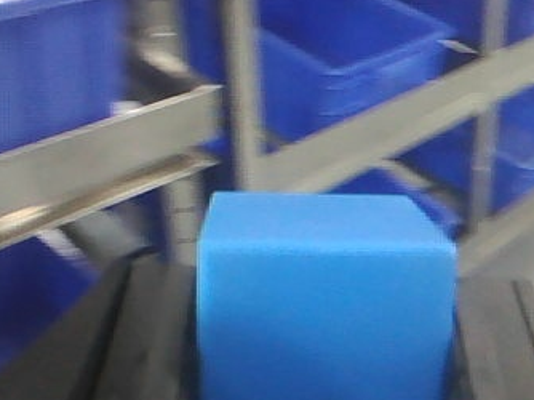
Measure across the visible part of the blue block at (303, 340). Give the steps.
Physical span: about 3.2 cm
Endpoints: (197, 340), (451, 340)
Apparent span = 451 - 197 = 254 px
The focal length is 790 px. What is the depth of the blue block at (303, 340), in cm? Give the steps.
Depth = focal length * physical span / apparent span = 790 * 3.2 / 254 = 10.0 cm
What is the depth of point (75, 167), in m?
0.765
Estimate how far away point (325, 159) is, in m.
1.299
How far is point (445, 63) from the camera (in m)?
1.580
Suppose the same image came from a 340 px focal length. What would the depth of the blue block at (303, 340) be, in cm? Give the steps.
Depth = focal length * physical span / apparent span = 340 * 3.2 / 254 = 4.3 cm
